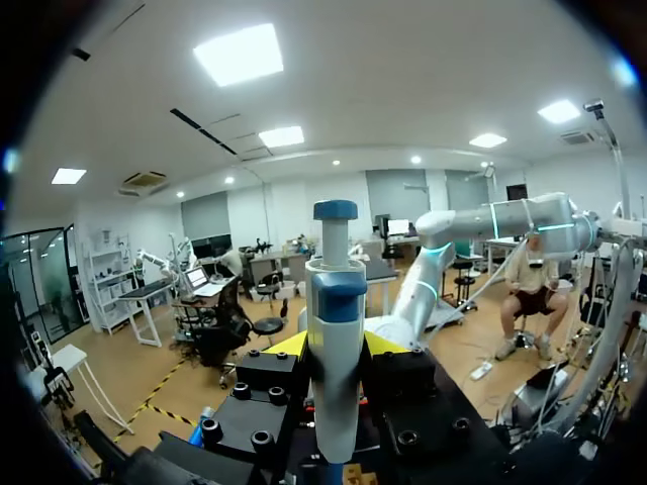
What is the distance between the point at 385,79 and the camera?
5.054 ft

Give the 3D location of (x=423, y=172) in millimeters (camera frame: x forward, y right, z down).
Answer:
(5373, 2520, -2267)

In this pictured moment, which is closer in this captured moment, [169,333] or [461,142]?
[169,333]

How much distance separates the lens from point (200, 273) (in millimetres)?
2041

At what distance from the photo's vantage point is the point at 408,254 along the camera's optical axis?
536.1 cm

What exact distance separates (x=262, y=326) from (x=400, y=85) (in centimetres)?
283.0

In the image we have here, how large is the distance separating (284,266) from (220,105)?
3.161 m

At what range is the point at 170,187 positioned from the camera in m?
3.262

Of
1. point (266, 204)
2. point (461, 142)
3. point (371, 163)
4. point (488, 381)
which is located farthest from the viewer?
point (266, 204)

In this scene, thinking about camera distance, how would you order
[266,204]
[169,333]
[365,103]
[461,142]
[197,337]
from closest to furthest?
[197,337] < [365,103] < [169,333] < [461,142] < [266,204]

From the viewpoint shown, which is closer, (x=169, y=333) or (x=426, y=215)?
(x=426, y=215)

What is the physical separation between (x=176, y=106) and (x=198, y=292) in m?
1.877

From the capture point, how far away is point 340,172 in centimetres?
518.4

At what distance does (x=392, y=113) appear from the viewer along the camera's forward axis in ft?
7.690

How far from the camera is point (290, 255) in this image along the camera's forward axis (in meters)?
3.914

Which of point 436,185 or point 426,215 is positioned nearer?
point 426,215

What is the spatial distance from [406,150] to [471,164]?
2.498 meters

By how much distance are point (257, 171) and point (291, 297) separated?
2.632m

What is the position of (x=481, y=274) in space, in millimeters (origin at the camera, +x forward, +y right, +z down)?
(3649, 3051, 445)

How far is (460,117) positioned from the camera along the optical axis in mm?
2217

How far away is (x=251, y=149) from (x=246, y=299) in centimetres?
276.7

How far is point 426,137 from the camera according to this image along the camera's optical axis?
3.213m

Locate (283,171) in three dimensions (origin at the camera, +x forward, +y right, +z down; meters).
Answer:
(4.435, -1.107, -1.810)
